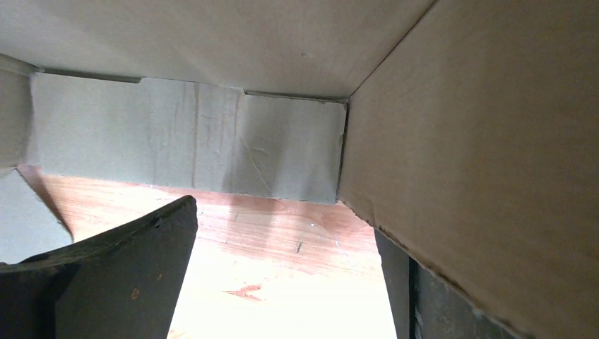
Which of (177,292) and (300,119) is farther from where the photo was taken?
(300,119)

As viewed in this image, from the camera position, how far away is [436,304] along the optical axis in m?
0.081

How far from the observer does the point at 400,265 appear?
10.8 cm

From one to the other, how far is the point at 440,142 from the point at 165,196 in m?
0.168

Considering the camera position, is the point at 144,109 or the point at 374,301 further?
the point at 374,301

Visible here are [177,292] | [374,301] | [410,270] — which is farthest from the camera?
[374,301]

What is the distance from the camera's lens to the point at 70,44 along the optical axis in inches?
4.96

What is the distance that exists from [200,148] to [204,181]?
0.066ft

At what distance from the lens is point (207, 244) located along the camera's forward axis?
0.635ft

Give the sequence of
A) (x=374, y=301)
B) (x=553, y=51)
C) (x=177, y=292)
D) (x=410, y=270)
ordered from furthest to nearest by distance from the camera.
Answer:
(x=374, y=301), (x=177, y=292), (x=410, y=270), (x=553, y=51)

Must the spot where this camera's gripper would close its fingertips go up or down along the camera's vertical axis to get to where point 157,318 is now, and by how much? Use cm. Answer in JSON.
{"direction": "down", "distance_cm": 3.6}

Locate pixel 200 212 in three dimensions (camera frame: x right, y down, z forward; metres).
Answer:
(-0.060, 0.028, 0.190)

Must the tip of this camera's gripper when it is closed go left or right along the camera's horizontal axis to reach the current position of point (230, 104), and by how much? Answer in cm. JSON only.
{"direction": "left", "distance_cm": 3.1}

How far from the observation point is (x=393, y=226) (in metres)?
0.090

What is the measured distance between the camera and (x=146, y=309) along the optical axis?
0.330 feet

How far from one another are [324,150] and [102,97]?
0.129 m

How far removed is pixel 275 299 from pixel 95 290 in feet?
0.463

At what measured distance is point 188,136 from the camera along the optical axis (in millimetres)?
175

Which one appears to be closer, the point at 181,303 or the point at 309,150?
the point at 309,150

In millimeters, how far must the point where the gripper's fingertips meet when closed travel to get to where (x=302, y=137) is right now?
44

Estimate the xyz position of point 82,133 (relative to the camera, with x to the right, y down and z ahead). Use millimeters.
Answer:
(-125, -20, 175)

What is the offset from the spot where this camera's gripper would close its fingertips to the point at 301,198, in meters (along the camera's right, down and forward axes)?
(0.009, 0.000, 0.033)

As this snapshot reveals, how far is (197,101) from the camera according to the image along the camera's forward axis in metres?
0.169

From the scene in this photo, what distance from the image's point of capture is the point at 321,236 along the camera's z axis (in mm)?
191

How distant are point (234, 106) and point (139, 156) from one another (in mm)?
65

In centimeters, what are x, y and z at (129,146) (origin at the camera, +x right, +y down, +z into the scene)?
(-9.8, -1.3, 17.8)

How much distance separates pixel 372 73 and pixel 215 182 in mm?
110
